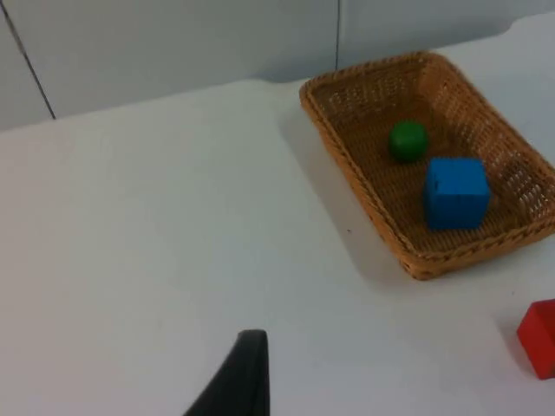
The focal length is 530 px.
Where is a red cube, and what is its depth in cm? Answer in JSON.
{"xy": [541, 337], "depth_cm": 43.1}
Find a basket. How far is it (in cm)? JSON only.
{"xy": [347, 159], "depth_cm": 53.8}
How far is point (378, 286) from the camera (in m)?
0.513
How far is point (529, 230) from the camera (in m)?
0.469
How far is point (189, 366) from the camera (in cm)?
46.9
